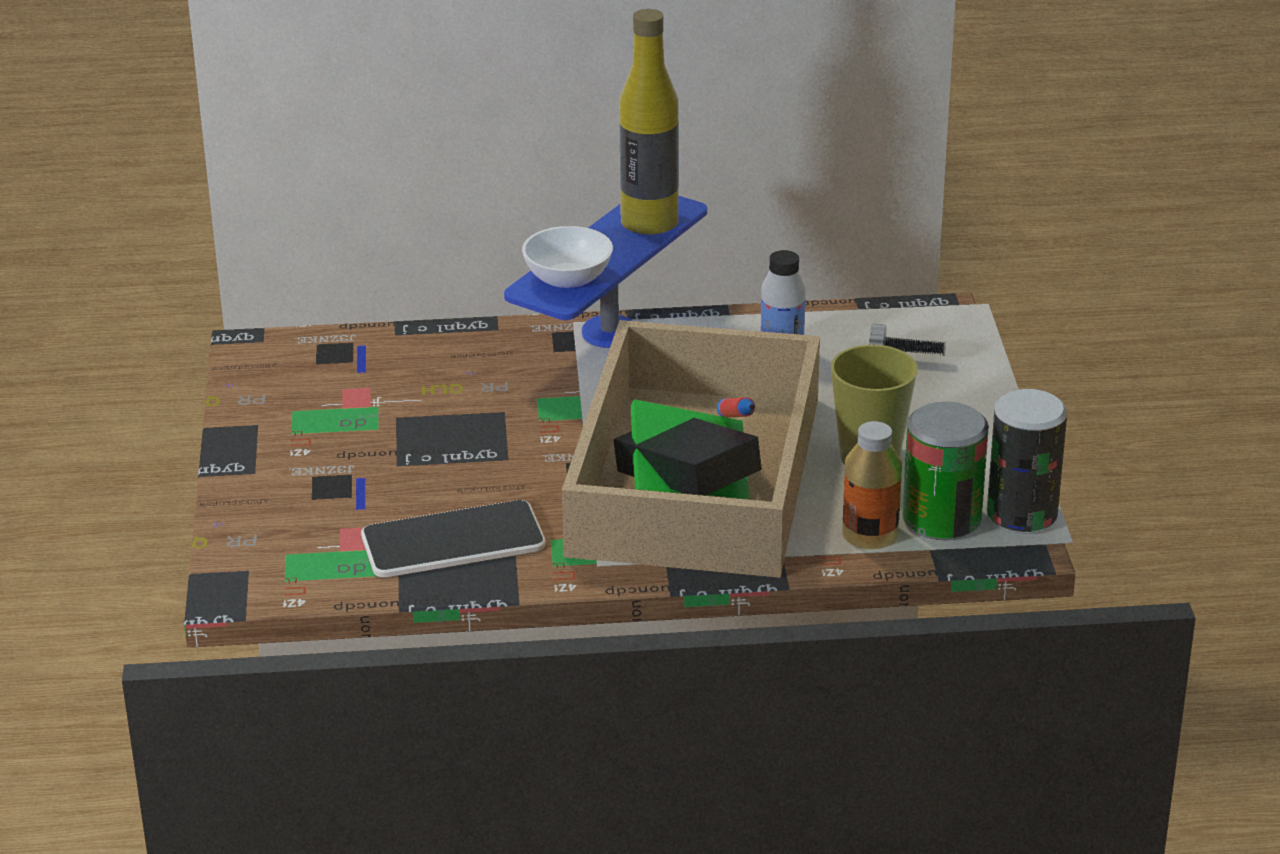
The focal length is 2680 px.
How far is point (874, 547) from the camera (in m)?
2.46
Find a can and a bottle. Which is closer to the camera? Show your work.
Can: pixel (945, 470), depth: about 242.8 cm
Bottle: pixel (649, 134), depth: about 268.9 cm
Compare the depths: 242.8 < 268.9
Closer: can
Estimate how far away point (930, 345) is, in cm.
271.8
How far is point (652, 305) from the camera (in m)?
3.09
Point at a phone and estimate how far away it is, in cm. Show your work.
Location: (452, 538)
Endpoints: (367, 552), (538, 524)
Span in the image = sqrt((538 - 367)^2 + (552 - 524)^2) = 173 px
Physical span: about 16.0 cm
Depth = focal length * physical span / span in the image = 2680 * 16.0 / 173 = 247.9 cm
